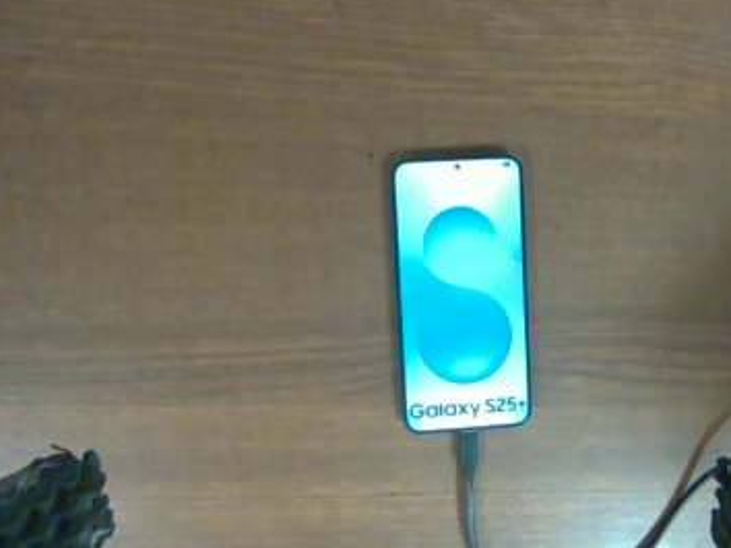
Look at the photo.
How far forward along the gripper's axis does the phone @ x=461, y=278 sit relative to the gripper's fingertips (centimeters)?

27

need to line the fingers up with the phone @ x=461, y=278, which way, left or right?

right

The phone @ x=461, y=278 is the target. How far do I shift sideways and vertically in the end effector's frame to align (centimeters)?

2 to the right, 11 down

